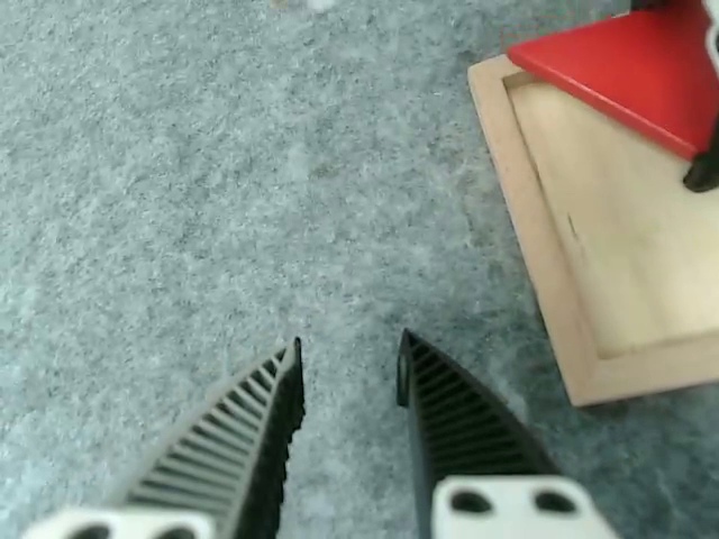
Prompt: Would you say the spot at (490, 201) sits under 9.3 centimetres away from the camera?
Response: nope

Prompt: Would you say the spot at (302, 121) sits under 33 centimetres away from the camera?
Response: yep

Prompt: Would you say the spot at (711, 192) sits under 30 centimetres away from the camera?
Response: yep

Prompt: Would you say the spot at (507, 423) sits under 4.2 centimetres away from the camera?
Response: nope

Prompt: Would you say the spot at (51, 310) sits under 10 centimetres away from the camera?
Response: nope

